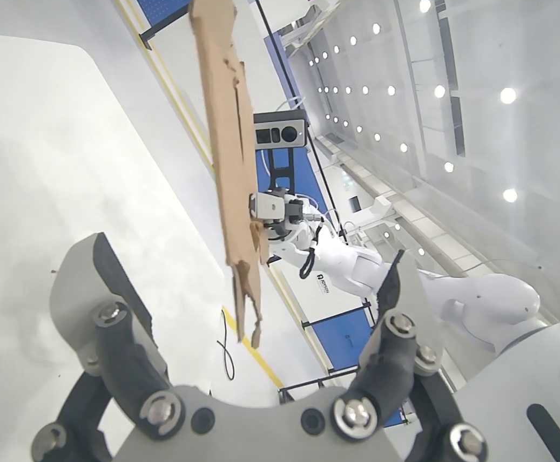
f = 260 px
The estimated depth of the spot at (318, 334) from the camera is 382cm.
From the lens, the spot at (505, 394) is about 33cm away.
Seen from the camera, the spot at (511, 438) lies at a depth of 29cm.
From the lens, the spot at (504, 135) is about 380cm away.
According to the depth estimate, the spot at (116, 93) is 159cm from the camera.
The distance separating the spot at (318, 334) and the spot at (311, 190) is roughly 214cm.
